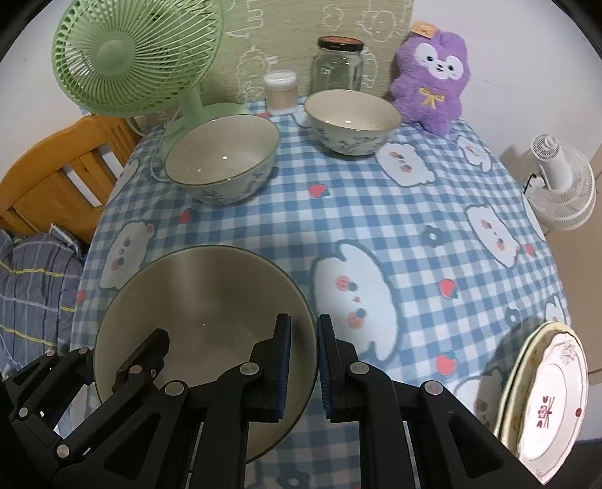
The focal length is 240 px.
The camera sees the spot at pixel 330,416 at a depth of 6.2 centimeters.
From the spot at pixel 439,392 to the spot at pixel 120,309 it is 17.0 centimeters.
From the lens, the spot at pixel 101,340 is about 9.7 centimeters away.
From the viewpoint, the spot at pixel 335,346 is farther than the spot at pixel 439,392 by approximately 3.1 centimeters.
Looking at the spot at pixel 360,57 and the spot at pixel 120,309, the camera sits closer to the spot at pixel 120,309.
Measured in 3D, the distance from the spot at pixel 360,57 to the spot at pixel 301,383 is 41.8 centimeters.
